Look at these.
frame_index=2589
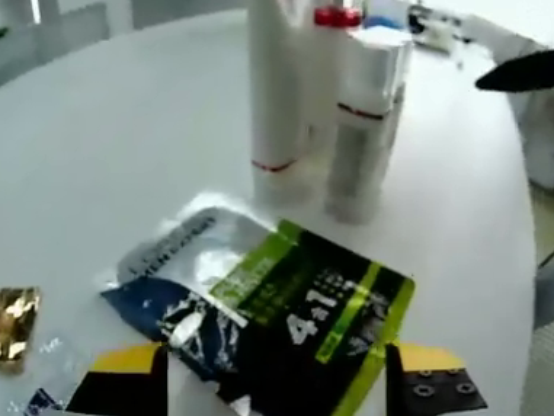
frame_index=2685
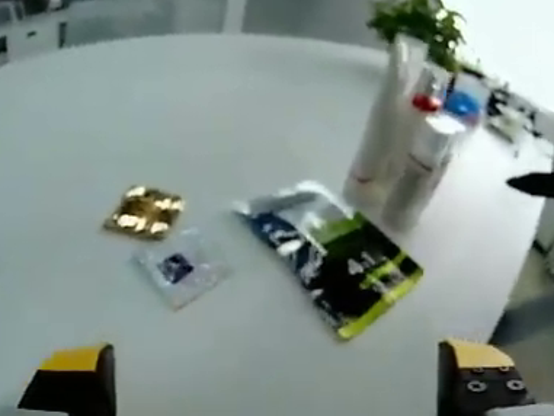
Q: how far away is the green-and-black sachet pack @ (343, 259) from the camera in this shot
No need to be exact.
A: Approximately 10 inches
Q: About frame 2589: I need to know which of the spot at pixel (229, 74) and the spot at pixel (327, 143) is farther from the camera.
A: The spot at pixel (229, 74)
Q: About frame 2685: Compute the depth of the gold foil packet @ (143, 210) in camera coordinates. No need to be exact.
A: Approximately 10 inches
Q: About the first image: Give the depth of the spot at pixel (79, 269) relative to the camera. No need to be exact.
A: Approximately 7 inches
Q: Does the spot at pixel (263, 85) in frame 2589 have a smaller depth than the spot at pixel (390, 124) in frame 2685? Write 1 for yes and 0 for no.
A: 1
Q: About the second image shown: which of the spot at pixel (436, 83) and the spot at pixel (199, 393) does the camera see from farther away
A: The spot at pixel (436, 83)
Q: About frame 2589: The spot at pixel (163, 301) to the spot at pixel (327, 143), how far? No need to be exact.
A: Approximately 6 inches
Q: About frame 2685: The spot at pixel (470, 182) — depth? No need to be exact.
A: Approximately 18 inches
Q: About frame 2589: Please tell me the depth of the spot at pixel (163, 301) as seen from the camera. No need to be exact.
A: Approximately 6 inches
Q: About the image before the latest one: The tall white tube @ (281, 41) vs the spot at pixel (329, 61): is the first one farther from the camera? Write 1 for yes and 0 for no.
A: 0
